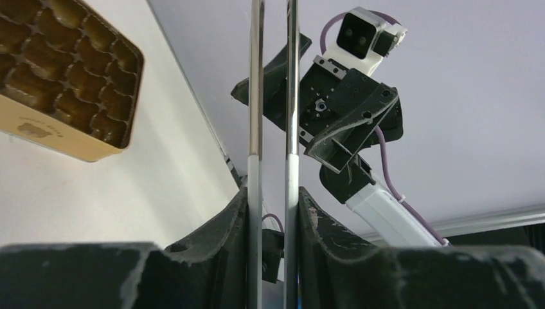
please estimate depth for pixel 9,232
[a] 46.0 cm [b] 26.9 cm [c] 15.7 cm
b
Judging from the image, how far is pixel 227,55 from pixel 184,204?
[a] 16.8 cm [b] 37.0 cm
b
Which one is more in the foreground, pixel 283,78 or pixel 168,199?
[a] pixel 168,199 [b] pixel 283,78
b
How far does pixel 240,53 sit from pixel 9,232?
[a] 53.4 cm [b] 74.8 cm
a
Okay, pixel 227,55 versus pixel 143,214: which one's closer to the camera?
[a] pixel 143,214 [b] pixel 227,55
a
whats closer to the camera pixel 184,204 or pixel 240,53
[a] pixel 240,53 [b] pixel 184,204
b
